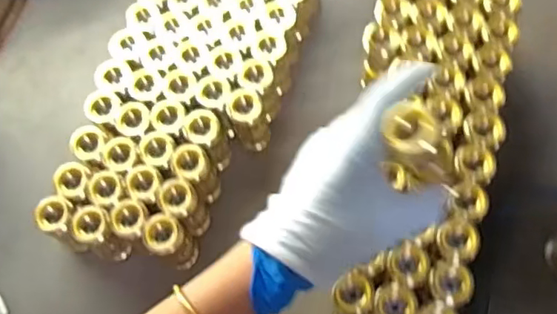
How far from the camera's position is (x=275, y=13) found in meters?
0.53

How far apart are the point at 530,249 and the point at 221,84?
295mm

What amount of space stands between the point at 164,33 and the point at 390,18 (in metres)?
0.21

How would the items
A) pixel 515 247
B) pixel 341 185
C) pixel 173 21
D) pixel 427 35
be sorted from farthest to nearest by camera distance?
pixel 173 21
pixel 427 35
pixel 515 247
pixel 341 185

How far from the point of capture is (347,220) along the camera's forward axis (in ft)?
1.05

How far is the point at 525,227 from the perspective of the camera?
433mm

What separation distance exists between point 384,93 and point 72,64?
381 millimetres

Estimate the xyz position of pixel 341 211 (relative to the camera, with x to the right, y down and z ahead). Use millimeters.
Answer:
(36, 32, 320)

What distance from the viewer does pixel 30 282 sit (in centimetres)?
50.2

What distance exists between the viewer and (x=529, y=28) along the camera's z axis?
562 mm

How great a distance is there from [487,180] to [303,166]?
0.564 feet

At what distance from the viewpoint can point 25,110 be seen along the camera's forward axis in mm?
580

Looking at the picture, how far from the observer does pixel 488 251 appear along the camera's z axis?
0.43 meters

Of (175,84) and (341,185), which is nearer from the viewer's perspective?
(341,185)

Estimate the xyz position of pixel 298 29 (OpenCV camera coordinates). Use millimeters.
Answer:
(22, -134, 588)

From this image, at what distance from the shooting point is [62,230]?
0.47 meters

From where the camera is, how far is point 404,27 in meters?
0.49

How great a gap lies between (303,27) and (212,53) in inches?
4.65

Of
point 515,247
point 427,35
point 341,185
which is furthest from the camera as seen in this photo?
point 427,35

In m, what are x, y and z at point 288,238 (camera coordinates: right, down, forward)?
(0.006, 0.047, 0.318)

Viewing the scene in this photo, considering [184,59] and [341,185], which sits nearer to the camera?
[341,185]

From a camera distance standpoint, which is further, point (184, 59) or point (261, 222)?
point (184, 59)

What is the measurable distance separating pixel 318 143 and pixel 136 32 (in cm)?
27.2
